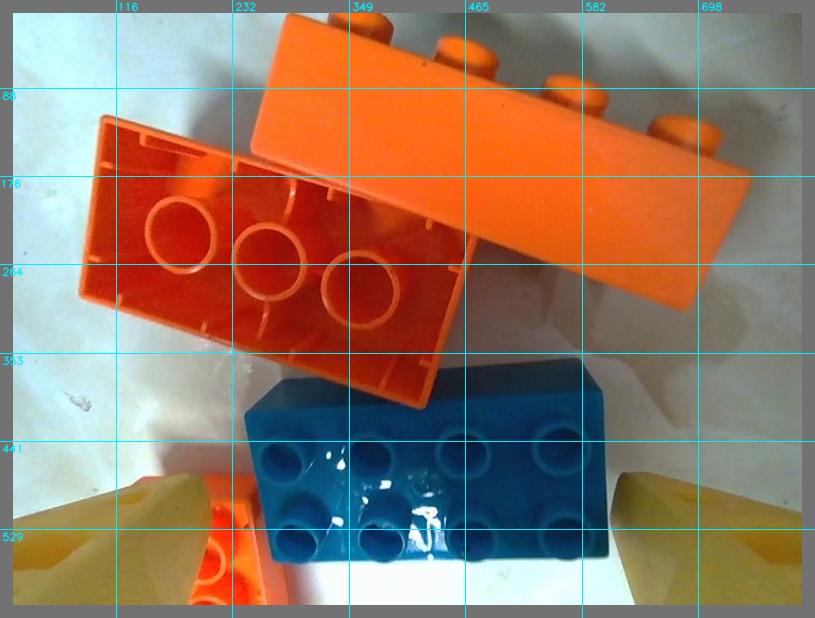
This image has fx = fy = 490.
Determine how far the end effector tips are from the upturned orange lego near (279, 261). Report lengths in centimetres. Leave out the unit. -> 5.1
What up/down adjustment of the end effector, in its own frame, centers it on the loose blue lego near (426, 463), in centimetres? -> 1.1 up
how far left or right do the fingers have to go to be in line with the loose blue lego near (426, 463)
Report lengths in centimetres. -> 0.3 right
